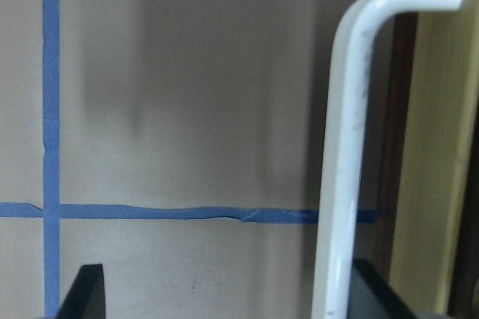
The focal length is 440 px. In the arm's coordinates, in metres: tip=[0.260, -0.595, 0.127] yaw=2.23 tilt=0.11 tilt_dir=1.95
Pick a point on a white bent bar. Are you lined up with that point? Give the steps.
White bent bar: at (361, 23)
Going straight down, the gripper lands at: (186, 178)
Error right in the image ≈ 0.045 m
Error up in the image ≈ 0.089 m
Image right, in the arm's axes = (cos(yaw), sin(yaw)) = (cos(2.23), sin(2.23)) = (-0.612, 0.790)
Image up, in the arm's axes = (-sin(yaw), cos(yaw)) = (-0.790, -0.612)
Move = error right × image right + error up × image up = 0.045 × (-0.612, 0.790) + 0.089 × (-0.790, -0.612) = (-0.098, -0.019) m
Goal = tip + move = (0.260, -0.595) + (-0.098, -0.019) = (0.162, -0.614) m
Length of the move = √((-0.098)² + (-0.019)²) = 0.100 m
Lined up (within 0.02 m)? 0.100 ≥ 0.02, so no
